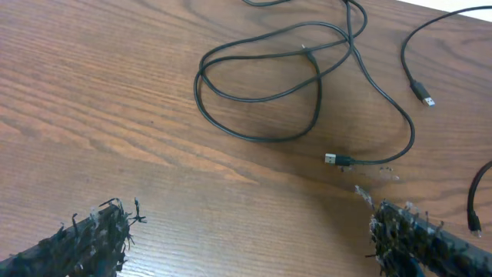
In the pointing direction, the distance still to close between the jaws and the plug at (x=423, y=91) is 28.3 centimeters.
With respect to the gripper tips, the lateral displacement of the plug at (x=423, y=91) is 25.8 centimeters to the right.
